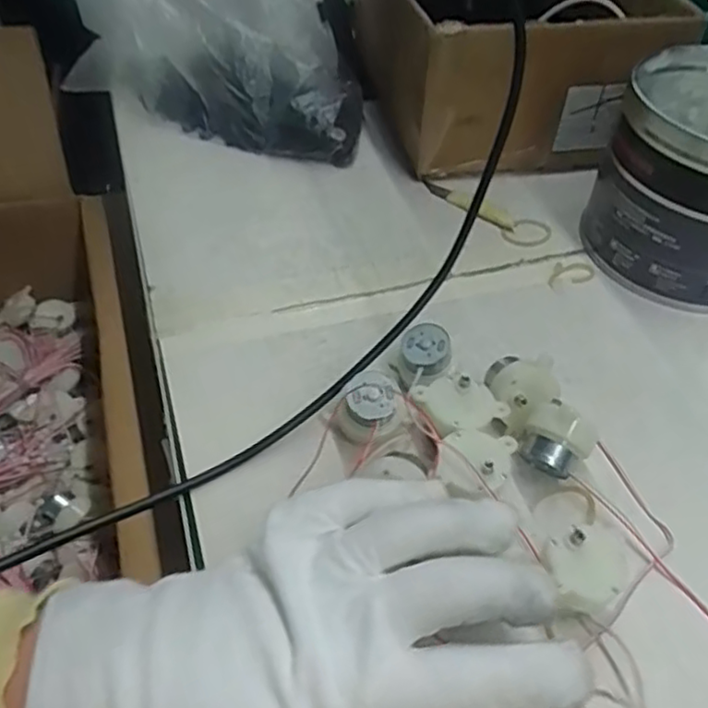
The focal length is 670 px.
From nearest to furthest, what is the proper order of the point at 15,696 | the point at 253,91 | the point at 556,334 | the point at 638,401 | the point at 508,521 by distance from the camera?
the point at 15,696 < the point at 508,521 < the point at 638,401 < the point at 556,334 < the point at 253,91

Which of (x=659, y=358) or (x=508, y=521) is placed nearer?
(x=508, y=521)

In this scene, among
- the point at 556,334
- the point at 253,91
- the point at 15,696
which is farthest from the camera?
the point at 253,91

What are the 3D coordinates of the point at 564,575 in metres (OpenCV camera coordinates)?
(0.079, 0.083, 0.248)

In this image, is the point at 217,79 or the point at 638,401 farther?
the point at 217,79

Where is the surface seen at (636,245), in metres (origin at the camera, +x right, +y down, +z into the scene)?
(0.165, -0.063, 0.385)

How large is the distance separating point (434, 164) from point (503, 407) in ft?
0.706

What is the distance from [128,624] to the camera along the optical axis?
0.215 meters

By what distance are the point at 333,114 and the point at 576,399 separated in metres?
0.272

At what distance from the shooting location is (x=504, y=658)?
0.213m

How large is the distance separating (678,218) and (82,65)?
455 mm

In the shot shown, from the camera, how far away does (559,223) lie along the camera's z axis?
44.3cm

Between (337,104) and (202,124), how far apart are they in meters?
0.100

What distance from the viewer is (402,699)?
20.5 cm

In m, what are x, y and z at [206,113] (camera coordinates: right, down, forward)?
(-0.109, -0.179, 0.510)

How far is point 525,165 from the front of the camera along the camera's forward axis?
0.481 m

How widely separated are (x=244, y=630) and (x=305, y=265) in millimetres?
240

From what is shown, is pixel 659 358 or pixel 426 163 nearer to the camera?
pixel 659 358

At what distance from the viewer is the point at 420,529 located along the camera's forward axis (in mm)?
236

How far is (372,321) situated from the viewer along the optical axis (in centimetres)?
37.8

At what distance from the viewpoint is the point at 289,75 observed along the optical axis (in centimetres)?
47.5

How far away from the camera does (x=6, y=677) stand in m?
0.208

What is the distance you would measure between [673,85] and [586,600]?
13.20 inches
